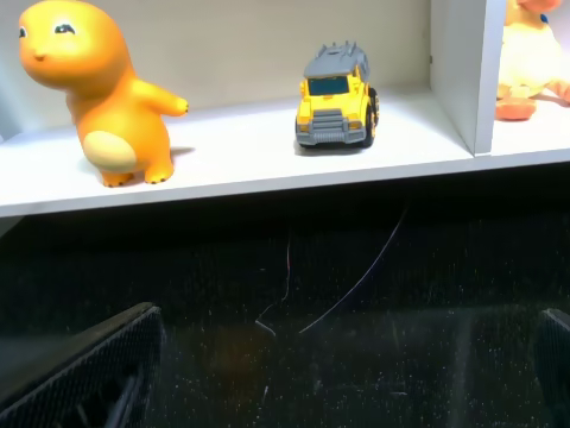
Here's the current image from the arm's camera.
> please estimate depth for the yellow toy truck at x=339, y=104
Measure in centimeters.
30.0
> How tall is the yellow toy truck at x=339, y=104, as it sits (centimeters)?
6.8
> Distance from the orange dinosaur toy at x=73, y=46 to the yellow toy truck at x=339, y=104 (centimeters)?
18.3
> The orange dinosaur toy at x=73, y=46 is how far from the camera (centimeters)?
24.5
